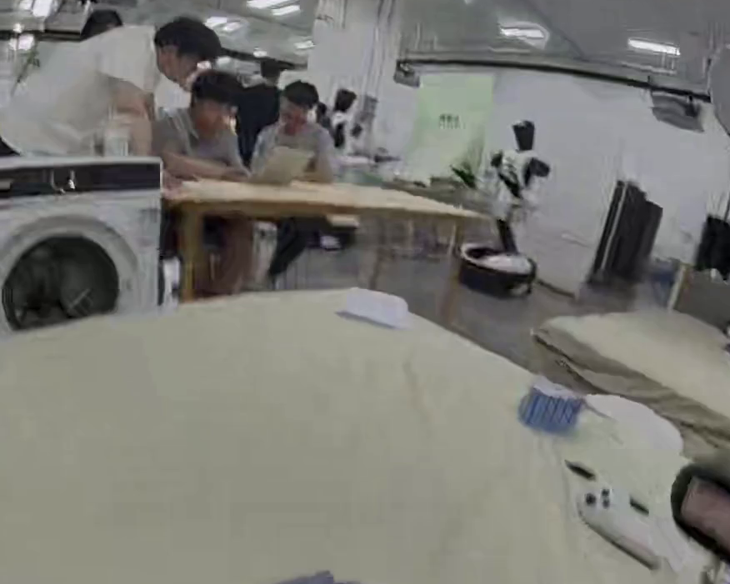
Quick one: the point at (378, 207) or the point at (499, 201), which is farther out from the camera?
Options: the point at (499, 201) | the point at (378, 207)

the point at (499, 201)

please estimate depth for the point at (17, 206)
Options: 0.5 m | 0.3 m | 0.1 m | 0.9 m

0.9 m

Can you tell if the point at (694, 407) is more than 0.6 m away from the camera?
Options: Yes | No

Yes

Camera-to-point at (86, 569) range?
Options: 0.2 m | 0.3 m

0.3 m

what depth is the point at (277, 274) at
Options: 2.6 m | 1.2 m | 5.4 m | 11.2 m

2.6 m

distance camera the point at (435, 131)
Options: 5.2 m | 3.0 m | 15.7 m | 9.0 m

5.2 m

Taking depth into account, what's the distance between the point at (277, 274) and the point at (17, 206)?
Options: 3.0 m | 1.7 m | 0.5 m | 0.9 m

1.7 m

